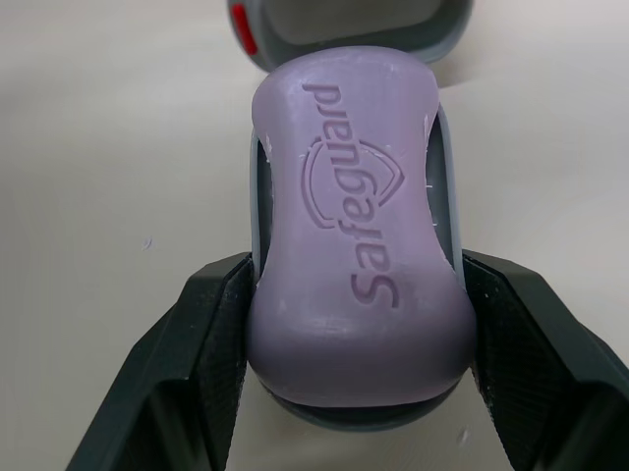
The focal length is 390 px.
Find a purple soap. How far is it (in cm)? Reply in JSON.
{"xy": [364, 323], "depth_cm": 7.2}
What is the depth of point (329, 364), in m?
0.072
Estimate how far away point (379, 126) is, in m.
0.087
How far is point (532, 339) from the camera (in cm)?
6.2
